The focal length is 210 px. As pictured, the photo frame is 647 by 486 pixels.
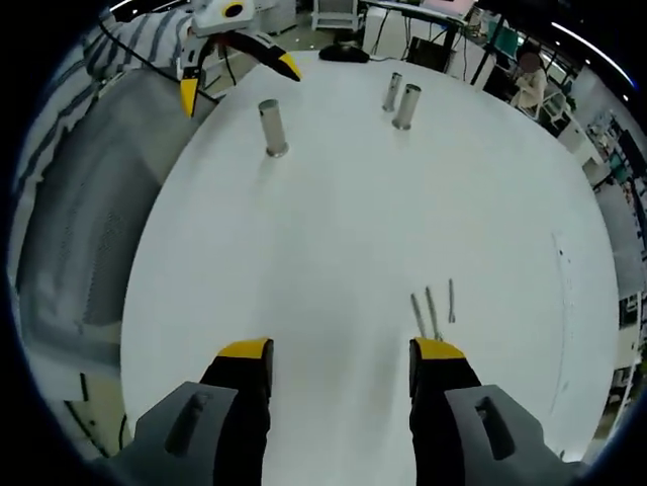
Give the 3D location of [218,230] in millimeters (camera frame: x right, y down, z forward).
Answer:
(-109, -16, 181)

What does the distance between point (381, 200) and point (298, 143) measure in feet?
0.384

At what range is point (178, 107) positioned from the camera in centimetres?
20.8

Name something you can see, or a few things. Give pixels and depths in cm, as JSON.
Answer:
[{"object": "cotter pins", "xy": [432, 306], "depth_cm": 16.4}]

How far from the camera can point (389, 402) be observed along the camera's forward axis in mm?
135

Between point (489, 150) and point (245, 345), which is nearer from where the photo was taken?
point (245, 345)

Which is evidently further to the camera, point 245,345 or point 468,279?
point 468,279

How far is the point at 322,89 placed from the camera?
276mm

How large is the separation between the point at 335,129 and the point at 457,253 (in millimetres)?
199

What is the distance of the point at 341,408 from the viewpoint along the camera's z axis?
13.2 centimetres

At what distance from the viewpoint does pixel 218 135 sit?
0.758 feet

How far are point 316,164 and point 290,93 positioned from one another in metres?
0.172

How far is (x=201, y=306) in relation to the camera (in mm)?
155

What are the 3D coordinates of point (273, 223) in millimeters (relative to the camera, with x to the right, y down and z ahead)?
(-54, -21, 186)

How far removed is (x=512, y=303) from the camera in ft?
0.544

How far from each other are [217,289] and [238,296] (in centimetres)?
2.1

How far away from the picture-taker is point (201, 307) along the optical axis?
0.155 m

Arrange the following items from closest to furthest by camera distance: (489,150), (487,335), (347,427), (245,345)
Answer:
(245,345) → (347,427) → (487,335) → (489,150)
